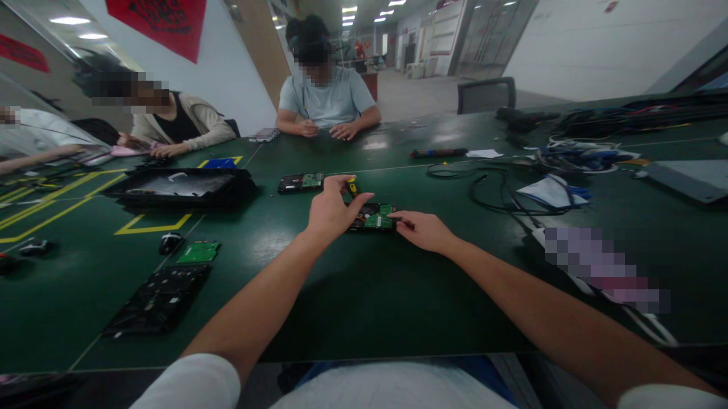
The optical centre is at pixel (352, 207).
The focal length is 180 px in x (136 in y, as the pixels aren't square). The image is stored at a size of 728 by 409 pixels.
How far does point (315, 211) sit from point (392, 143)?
0.689m

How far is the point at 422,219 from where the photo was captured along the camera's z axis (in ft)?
1.162

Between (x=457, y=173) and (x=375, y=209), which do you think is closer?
(x=375, y=209)

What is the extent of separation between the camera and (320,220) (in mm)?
274

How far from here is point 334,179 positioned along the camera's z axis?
283 millimetres

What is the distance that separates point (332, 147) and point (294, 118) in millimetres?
418

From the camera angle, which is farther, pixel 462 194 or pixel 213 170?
pixel 213 170

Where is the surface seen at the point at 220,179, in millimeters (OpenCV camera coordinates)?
(-400, -112, 547)

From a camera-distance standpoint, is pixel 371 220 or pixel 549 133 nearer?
pixel 371 220

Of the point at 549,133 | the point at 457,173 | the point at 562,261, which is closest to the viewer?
the point at 562,261

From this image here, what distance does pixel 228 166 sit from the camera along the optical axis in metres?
0.695

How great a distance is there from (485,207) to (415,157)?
0.350 m

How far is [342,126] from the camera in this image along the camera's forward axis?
32.80 inches

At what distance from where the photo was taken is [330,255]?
380 millimetres

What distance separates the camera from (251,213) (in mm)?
522

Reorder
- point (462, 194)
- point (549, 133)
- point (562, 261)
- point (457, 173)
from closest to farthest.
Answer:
point (562, 261), point (462, 194), point (457, 173), point (549, 133)

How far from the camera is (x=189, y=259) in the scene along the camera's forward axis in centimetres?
39.6

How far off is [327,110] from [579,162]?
3.710ft

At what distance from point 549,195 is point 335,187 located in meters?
0.535

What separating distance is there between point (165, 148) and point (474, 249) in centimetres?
138.9

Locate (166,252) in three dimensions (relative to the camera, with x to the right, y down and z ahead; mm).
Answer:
(-432, 140, 419)

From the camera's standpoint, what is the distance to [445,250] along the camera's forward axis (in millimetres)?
319

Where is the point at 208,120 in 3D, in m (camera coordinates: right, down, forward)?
(-0.802, -0.646, 1.007)
